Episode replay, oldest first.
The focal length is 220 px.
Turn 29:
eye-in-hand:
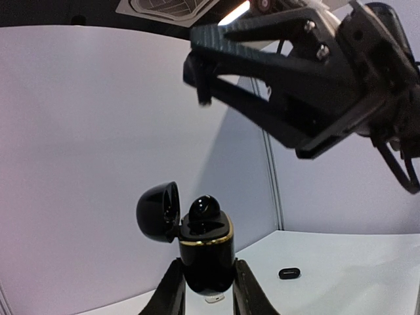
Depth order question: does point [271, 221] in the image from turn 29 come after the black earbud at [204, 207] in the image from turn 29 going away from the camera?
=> Yes
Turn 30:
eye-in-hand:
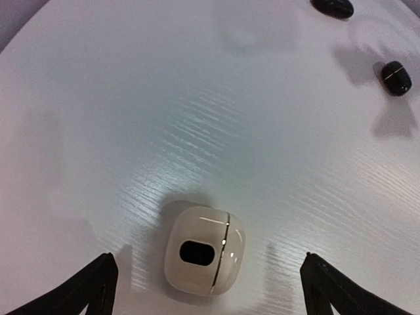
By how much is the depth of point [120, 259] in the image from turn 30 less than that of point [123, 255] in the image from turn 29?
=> 19.3 in
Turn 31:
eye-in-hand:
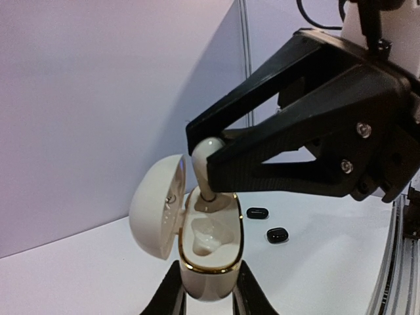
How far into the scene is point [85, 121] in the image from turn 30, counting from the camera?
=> 5.7 in
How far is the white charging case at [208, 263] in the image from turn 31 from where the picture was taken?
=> 2.5 in
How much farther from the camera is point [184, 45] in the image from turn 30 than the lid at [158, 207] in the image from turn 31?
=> 4.2 in
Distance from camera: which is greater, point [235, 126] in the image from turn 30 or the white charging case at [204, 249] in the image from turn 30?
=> Point [235, 126] in the image from turn 30
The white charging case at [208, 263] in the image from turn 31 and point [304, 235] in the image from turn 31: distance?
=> 21.9 in
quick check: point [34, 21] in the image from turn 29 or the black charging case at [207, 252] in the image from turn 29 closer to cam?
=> The black charging case at [207, 252] in the image from turn 29
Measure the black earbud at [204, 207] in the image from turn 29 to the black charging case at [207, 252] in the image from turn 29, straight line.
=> 0.7 in
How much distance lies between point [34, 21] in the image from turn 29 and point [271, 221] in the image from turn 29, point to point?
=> 112.4 in
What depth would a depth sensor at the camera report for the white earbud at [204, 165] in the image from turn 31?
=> 3.0 in
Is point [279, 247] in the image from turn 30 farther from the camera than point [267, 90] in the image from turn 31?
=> Yes
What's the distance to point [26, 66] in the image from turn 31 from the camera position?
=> 16.5 in
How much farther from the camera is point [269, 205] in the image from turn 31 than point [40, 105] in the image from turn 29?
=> 7.4 in
